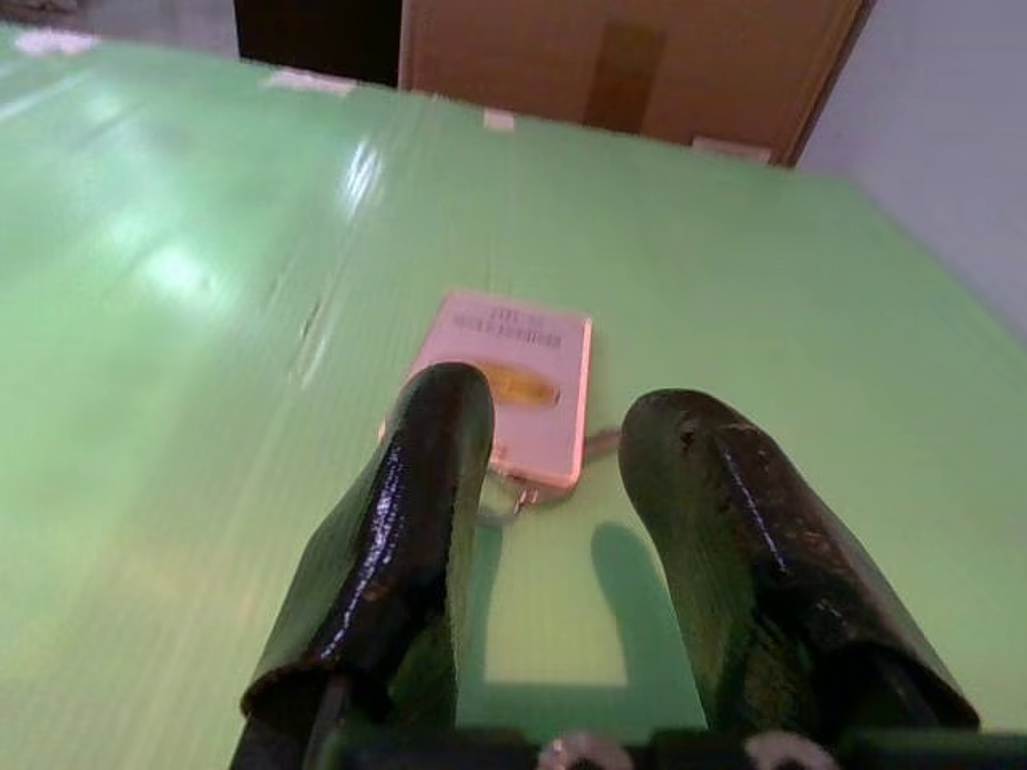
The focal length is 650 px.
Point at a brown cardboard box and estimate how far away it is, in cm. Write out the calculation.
Pixel: (676, 71)
Endpoints: (400, 81), (832, 81)
Size in pixels = 832 − 400 = 432 px
Real size ≈ 35.4 cm
Depth = focal length × real size ÷ size in pixels = 650 × 35.4 ÷ 432 = 53.3 cm
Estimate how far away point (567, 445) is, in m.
0.18
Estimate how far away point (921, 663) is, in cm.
6.1
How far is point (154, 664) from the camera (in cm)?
12.0
